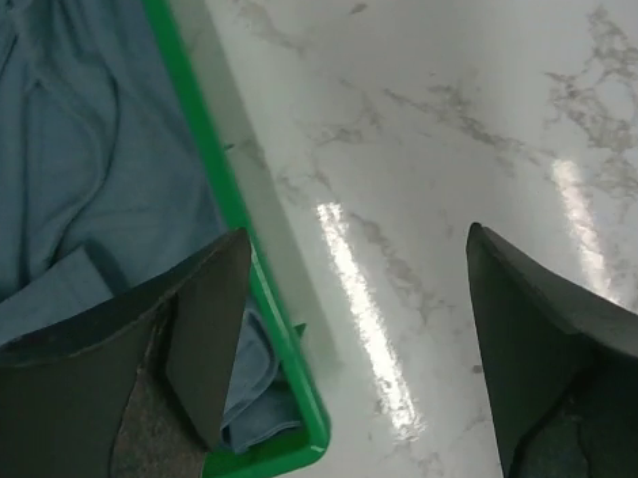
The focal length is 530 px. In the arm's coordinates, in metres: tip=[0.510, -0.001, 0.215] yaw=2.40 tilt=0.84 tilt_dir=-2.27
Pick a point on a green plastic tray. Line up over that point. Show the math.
Green plastic tray: at (289, 451)
Spot straight below the gripper: (374, 187)
Gap right in the image ≈ -0.047 m
Gap up in the image ≈ -0.147 m
Image right, in the arm's axes = (cos(yaw), sin(yaw)) = (cos(2.40), sin(2.40)) = (-0.737, 0.675)
Image up, in the arm's axes = (-sin(yaw), cos(yaw)) = (-0.675, -0.737)
Move = gap right * image right + gap up * image up = -0.047 * (-0.737, 0.675) + (-0.147) * (-0.675, -0.737) = (0.134, 0.077) m
Goal = tip + move = (0.510, -0.001) + (0.134, 0.077) = (0.644, 0.076) m
Length of the move = sqrt(0.134^2 + 0.077^2) = 0.155 m
Lined up to begin with (within 0.02 m)? 0.155 >= 0.02, so no
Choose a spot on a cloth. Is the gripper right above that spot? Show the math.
Cloth: at (63, 170)
Spot straight below the gripper: (374, 187)
Gap right in the image ≈ -0.200 m
Gap up in the image ≈ 0.012 m
Image right, in the arm's axes = (cos(yaw), sin(yaw)) = (cos(2.40), sin(2.40)) = (-0.737, 0.675)
Image up, in the arm's axes = (-sin(yaw), cos(yaw)) = (-0.675, -0.737)
Move = gap right * image right + gap up * image up = -0.200 * (-0.737, 0.675) + 0.012 * (-0.675, -0.737) = (0.139, -0.144) m
Goal = tip + move = (0.510, -0.001) + (0.139, -0.144) = (0.649, -0.145) m
Length of the move = sqrt(0.139^2 + (-0.144)^2) = 0.200 m
Lined up (within 0.02 m)? 0.200 >= 0.02, so no
